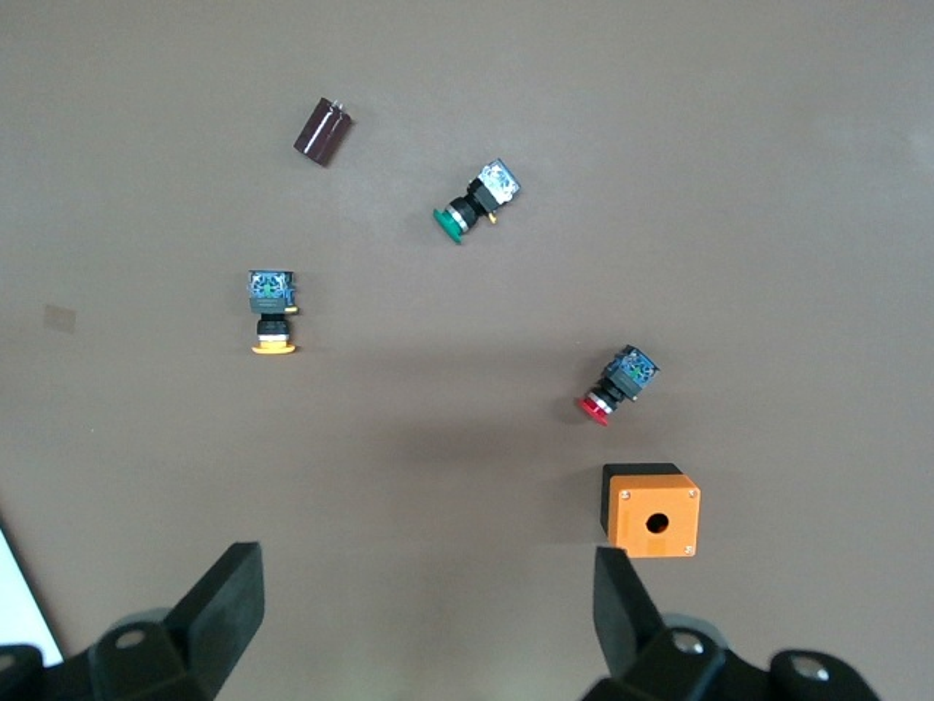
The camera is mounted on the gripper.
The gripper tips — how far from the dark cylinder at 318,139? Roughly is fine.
The dark cylinder at 318,139 lies roughly 44 cm from the fingertips.
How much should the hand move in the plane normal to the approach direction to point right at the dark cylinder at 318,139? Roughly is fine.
To line the gripper up with the dark cylinder at 318,139 in its own frame, it should move 12 cm left and 21 cm up.
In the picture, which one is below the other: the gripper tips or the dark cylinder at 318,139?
The gripper tips appear below the dark cylinder at 318,139 in the picture.
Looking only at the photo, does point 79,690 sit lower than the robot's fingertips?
Yes.
